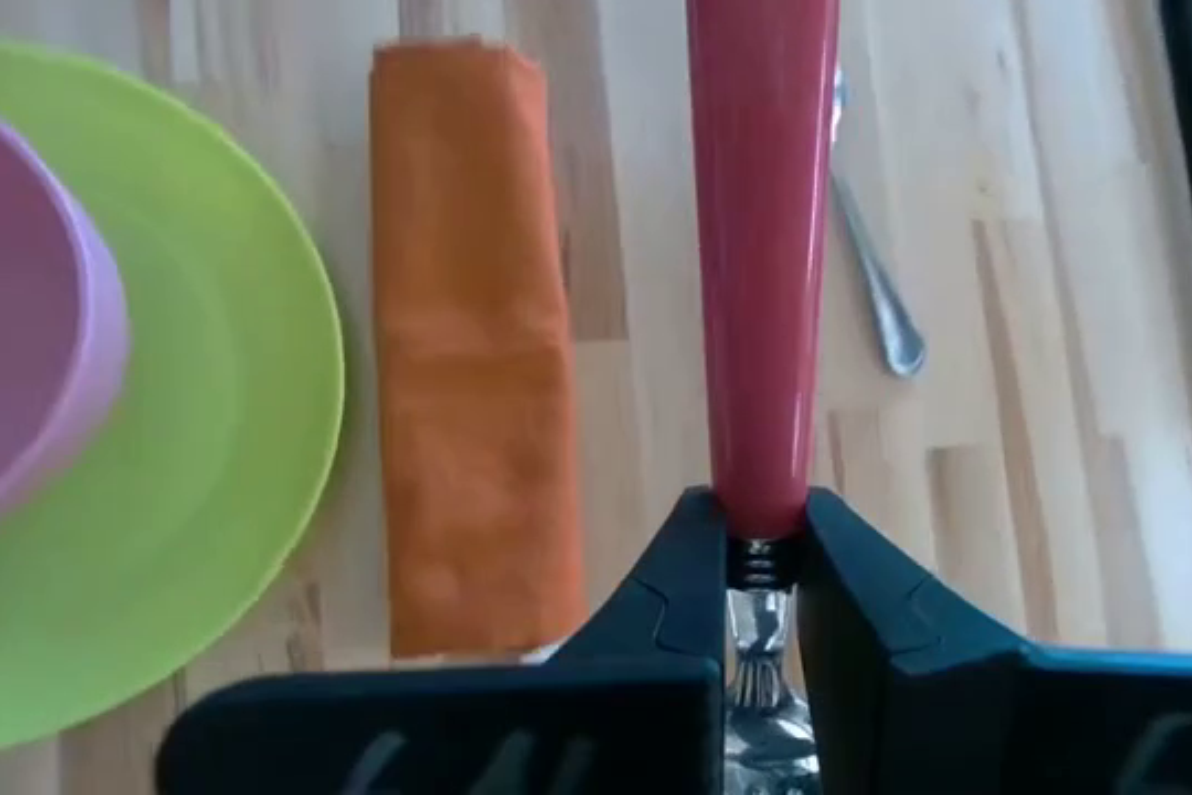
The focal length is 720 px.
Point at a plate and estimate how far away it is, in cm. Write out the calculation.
Location: (124, 566)
Edge pixels: (160, 91), (160, 679)
Size in the image = 679 - 91 = 588 px
True size ≈ 21.8 cm
Distance from the camera = focal length · true size / size in the image = 720 · 21.8 / 588 = 26.7 cm
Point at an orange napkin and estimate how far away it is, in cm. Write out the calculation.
Location: (469, 277)
Edge pixels: (379, 351), (569, 342)
Size in the image = √((569 - 379)² + (351 - 342)²) = 190 px
True size ≈ 7.4 cm
Distance from the camera = focal length · true size / size in the image = 720 · 7.4 / 190 = 28.0 cm
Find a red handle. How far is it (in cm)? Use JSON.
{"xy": [762, 40], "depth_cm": 7.3}
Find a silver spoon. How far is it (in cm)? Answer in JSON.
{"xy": [906, 350], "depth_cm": 35.0}
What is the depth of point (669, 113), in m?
0.339
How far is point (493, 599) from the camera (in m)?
0.271
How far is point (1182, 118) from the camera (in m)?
0.402
